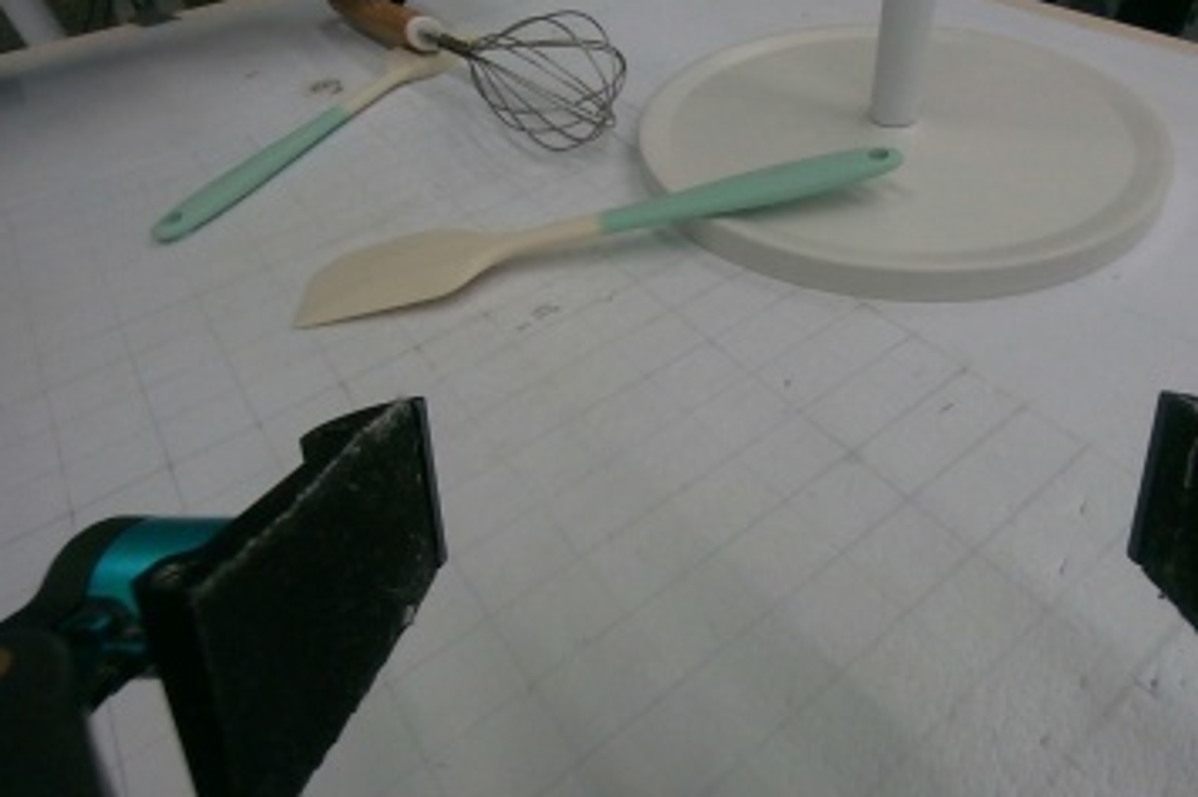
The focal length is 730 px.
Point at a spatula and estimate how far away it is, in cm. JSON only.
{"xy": [405, 270], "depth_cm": 25.0}
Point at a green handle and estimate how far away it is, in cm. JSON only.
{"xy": [789, 183], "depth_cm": 24.2}
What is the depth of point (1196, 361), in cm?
20.7
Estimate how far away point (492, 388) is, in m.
0.213
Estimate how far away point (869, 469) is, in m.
0.186
